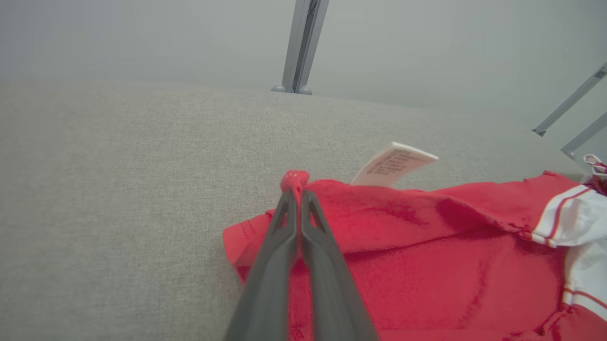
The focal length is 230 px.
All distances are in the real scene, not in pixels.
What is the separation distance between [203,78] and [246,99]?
1.166 ft

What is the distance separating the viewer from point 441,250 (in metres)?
0.197

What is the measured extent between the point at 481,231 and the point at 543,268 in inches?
2.76

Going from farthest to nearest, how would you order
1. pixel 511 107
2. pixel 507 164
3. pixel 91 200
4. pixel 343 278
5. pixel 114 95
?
pixel 511 107 > pixel 507 164 > pixel 114 95 > pixel 91 200 > pixel 343 278

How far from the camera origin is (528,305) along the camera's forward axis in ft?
0.597

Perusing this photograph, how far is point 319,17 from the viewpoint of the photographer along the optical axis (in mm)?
528

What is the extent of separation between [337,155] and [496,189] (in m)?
0.175

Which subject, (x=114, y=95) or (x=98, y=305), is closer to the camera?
(x=98, y=305)

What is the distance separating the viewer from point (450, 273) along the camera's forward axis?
0.185 metres

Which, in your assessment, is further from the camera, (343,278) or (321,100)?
(321,100)

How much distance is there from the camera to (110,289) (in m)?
0.131

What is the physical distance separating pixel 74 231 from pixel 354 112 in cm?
33.5

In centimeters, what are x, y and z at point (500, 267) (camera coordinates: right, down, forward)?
(17.3, 7.7, 19.8)

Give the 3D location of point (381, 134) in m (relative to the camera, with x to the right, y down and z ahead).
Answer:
(0.104, -0.061, 0.310)

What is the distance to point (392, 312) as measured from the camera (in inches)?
6.15

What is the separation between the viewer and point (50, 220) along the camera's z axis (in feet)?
0.482

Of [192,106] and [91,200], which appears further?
[192,106]

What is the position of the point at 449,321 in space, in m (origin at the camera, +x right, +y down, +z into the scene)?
(0.102, 0.100, 0.159)

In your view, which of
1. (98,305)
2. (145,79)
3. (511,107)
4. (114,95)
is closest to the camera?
(98,305)

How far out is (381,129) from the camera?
0.323 m

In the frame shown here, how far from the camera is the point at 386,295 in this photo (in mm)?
162

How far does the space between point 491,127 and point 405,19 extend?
33.7 cm

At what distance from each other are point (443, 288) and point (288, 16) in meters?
0.578
